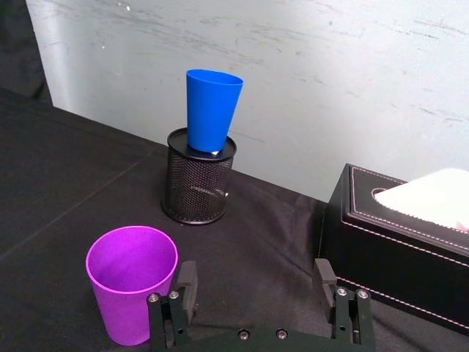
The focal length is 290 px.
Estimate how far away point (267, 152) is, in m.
0.769
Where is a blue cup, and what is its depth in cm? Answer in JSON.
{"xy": [214, 91], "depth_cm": 29.4}
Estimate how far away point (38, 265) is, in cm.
27.6
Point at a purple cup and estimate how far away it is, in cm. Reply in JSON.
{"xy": [133, 259], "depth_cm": 24.4}
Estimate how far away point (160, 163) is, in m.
0.481
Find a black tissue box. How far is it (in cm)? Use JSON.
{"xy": [411, 260], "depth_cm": 28.1}
